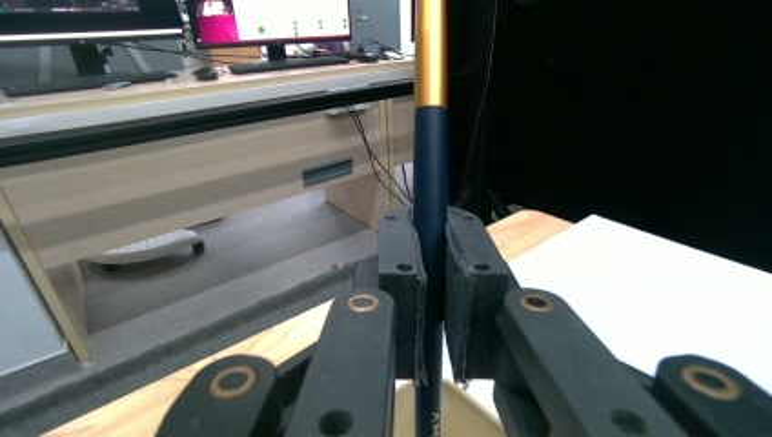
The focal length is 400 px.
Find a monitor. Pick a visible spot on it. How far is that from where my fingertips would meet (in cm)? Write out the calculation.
Where the fingertips would meet: at (420, 243), depth ≈ 11.4 cm
Monitor: at (232, 22), depth ≈ 142.3 cm
Ahead = object depth - fingertip depth = 142.3 - 11.4 = 130.9 cm
Right of the fingertips ≈ -57.0 cm
Down from the fingertips ≈ -71.3 cm
Distance = √(ahead² + right² + down²) = √(130.9² + (-57.0)² + (-71.3)²) = 159.6 cm
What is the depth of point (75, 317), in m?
1.214
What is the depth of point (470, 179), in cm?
144.3
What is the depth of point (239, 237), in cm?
184.5
